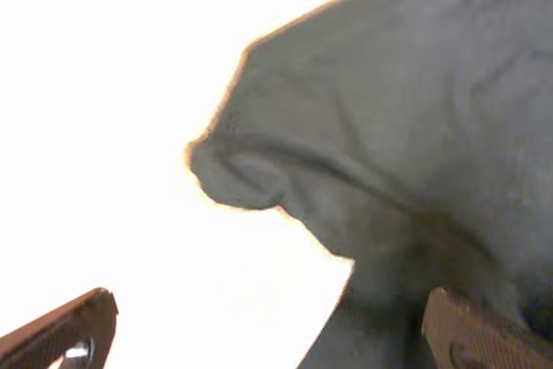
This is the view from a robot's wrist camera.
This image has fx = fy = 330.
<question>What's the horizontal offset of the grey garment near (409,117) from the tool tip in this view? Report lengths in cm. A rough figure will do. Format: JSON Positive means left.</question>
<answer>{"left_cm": -7}</answer>
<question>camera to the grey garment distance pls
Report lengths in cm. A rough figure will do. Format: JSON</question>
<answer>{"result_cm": 17}</answer>
